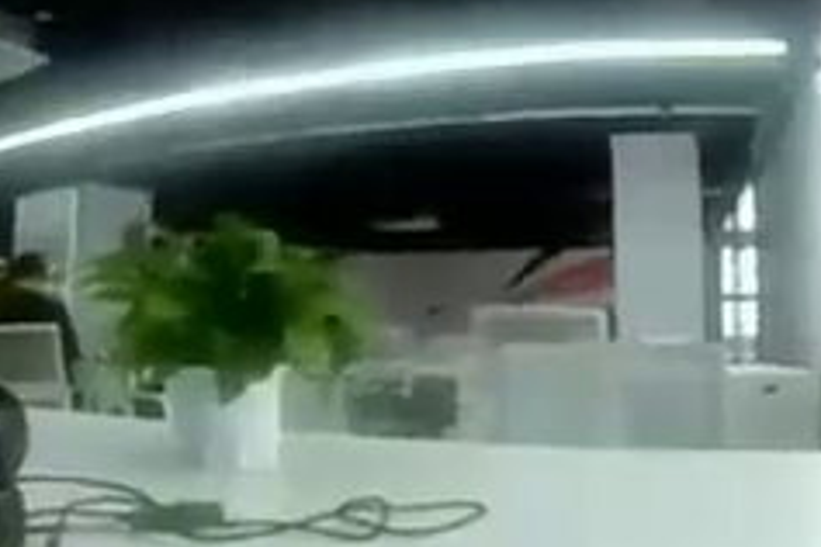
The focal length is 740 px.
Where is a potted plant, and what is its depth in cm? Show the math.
Pixel: (230, 306)
Opposite edges: (159, 379), (330, 261)
Size in the image = √((330 - 159)² + (379 - 261)²) = 208 px
True size ≈ 26.2 cm
Depth = focal length · true size / size in the image = 740 · 26.2 / 208 = 93.2 cm
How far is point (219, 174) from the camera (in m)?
5.185
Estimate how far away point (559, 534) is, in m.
0.624
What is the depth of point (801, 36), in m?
3.450
